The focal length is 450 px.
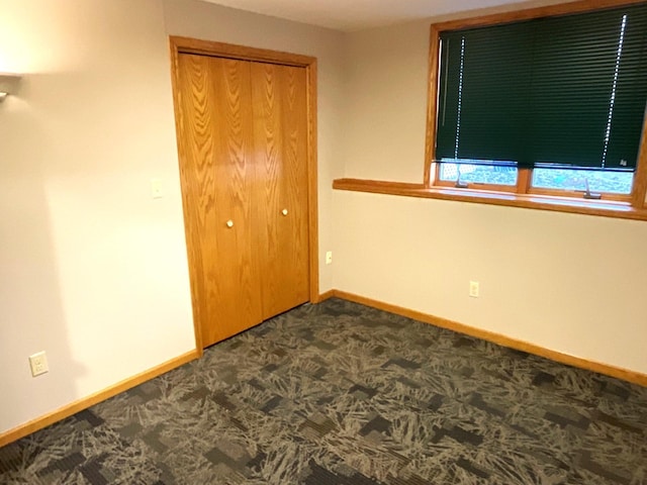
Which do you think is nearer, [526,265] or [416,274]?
[526,265]

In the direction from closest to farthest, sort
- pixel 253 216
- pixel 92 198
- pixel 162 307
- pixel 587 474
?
pixel 587 474 → pixel 92 198 → pixel 162 307 → pixel 253 216

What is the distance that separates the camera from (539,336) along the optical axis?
294cm

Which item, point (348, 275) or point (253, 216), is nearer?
point (253, 216)

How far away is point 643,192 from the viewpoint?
2543 mm

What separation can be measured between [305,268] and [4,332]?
214 centimetres

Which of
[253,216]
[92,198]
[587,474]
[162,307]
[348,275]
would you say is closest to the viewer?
[587,474]

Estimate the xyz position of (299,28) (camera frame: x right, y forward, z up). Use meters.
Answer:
(-0.17, 3.19, 1.52)

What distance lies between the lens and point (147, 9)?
2359mm

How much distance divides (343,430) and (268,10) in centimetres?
252

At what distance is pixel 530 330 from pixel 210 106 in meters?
2.53

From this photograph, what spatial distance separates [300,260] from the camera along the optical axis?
3705mm

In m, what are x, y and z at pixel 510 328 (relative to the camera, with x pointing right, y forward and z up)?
(1.27, 3.06, -0.59)

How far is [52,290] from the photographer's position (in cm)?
223

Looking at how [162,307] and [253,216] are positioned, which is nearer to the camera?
[162,307]

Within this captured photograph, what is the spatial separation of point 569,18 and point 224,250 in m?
2.56

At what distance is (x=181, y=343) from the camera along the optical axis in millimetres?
2879

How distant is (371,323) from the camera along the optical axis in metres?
3.44

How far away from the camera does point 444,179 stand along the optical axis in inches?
134

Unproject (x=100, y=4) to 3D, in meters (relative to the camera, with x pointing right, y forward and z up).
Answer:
(-1.09, 2.19, 1.16)

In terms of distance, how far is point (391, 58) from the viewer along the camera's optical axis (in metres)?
3.36

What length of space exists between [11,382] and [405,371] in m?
2.11

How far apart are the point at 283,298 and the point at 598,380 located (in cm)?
221
